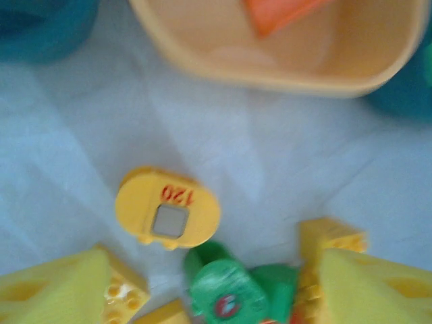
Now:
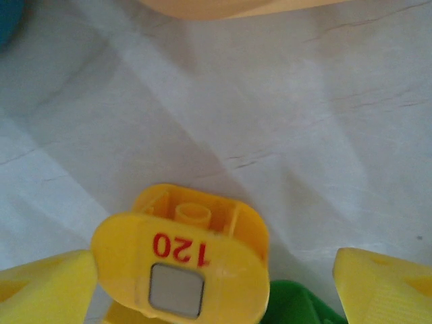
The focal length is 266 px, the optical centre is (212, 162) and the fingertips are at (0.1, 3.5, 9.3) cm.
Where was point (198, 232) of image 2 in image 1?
[189, 184]
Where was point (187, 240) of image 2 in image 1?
[183, 189]
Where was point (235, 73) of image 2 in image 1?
[202, 108]
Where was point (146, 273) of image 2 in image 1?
[153, 211]
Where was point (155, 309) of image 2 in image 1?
[153, 235]
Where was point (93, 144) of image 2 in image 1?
[104, 132]
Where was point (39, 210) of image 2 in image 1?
[47, 173]
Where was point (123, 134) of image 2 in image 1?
[127, 129]
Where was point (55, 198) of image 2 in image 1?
[64, 166]
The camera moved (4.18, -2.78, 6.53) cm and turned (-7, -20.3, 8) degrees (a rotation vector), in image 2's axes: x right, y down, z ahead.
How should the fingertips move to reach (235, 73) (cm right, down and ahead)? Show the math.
Match in image 1: (202, 108)
Lens distortion: small
Corrected for the turn = (202, 108) rotated by (7, 20.3, -8) degrees = (290, 65)
Parallax in x = 290 − 235 = 55 px
Pixels from centre = 290 − 212 = 78 px
Depth = (focal length × move right − pixels from centre × move ahead) / parallax = (266 × 4.18 − 78 × 6.53) / 55 = (1111.88 − 509.34) / 55 = 602.54 / 55 = 11.0 cm
Right of the camera = (x − centre x) × depth / focal length = (235 − 212) × 11.0 / 266 = 1.0 cm
Down from the camera = (y − centre y) × depth / focal length = (73 − 162) × 11.0 / 266 = -3.7 cm
From the fingertips = (right, down, depth) − fingertips = (1.0, -3.7, 11.0) − (0.1, 3.5, 9.3) = (0.9, -7.2, 1.7) cm
Between the fingers? no
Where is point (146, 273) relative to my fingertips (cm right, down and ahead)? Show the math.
Match in image 1: (153, 211)
Lens distortion: small
Corrected for the turn = (153, 211) rotated by (7, 20.3, -8) degrees = (253, 178)
Parallax in x = 253 − 146 = 107 px
Pixels from centre = 253 − 212 = 41 px
Depth = (focal length × move right − pixels from centre × move ahead) / parallax = (266 × 4.18 − 41 × 6.53) / 107 = (1111.88 − 267.73) / 107 = 844.15 / 107 = 7.9 cm
Right of the camera = (x − centre x) × depth / focal length = (146 − 212) × 7.9 / 266 = -2.0 cm
Down from the camera = (y − centre y) × depth / focal length = (273 − 162) × 7.9 / 266 = 3.3 cm
From the fingertips = (right, down, depth) − fingertips = (-2.0, 3.3, 7.9) − (0.1, 3.5, 9.3) = (-2.1, -0.2, -1.4) cm
Between the fingers? maybe
